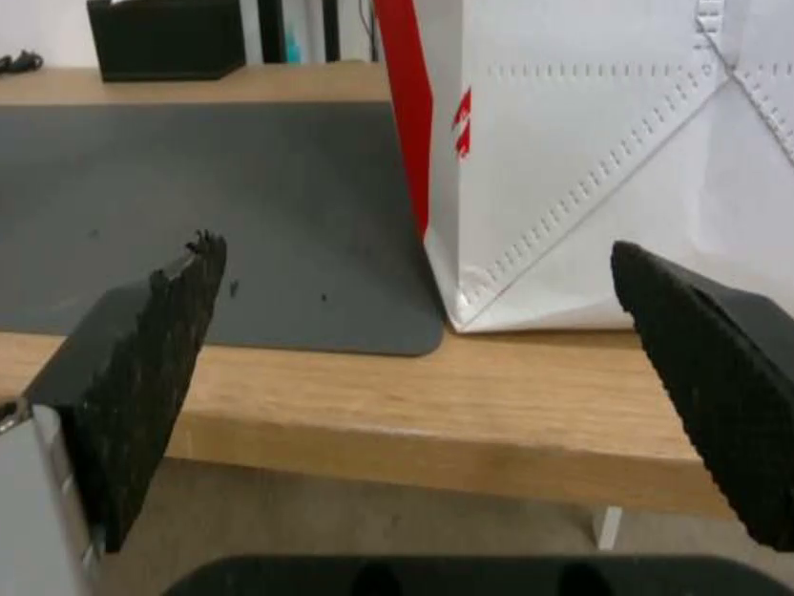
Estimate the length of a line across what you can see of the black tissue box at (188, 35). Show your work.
Real size ≈ 22.7 cm
Edge pixels: (95, 42), (242, 32)
Size in pixels = √((242 - 95)² + (42 - 32)²) = 147 px
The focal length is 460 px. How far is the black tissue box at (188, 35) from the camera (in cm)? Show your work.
Distance = focal length × real size / size in pixels = 460 × 22.7 / 147 = 71.0 cm
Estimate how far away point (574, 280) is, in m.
0.24
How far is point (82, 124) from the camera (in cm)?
56.8
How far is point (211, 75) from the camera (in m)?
0.73
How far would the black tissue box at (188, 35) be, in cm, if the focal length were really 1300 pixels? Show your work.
Distance = focal length × real size / size in pixels = 1300 × 22.7 / 147 = 200.7 cm
